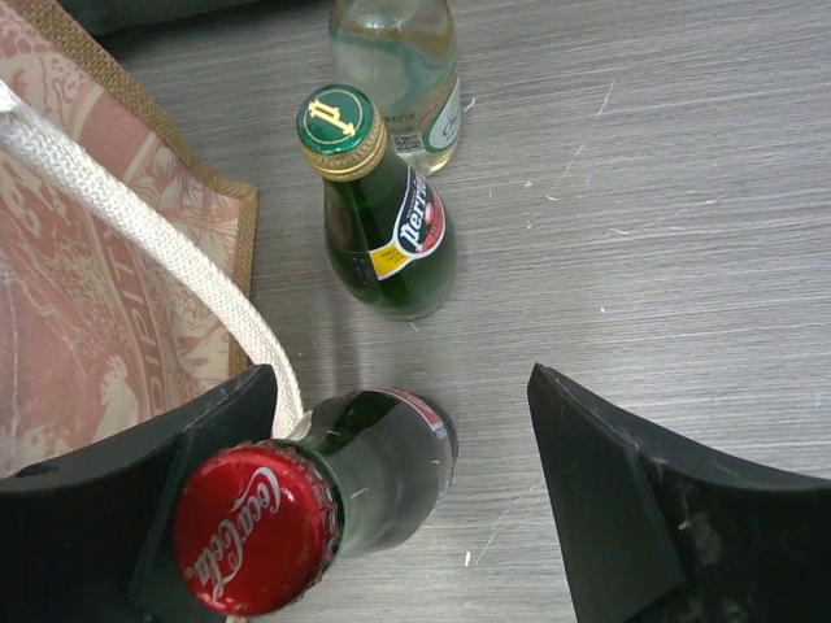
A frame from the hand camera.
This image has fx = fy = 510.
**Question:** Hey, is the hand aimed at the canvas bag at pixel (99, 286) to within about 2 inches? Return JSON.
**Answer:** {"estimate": false}

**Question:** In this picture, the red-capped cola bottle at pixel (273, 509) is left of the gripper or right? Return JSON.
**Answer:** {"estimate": "left"}

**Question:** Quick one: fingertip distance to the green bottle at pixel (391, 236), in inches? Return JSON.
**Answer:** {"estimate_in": 3.2}

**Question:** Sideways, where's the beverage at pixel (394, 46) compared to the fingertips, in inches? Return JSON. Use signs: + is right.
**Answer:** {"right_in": -0.2}

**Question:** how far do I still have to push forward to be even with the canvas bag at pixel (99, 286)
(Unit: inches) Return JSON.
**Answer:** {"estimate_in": 1.9}

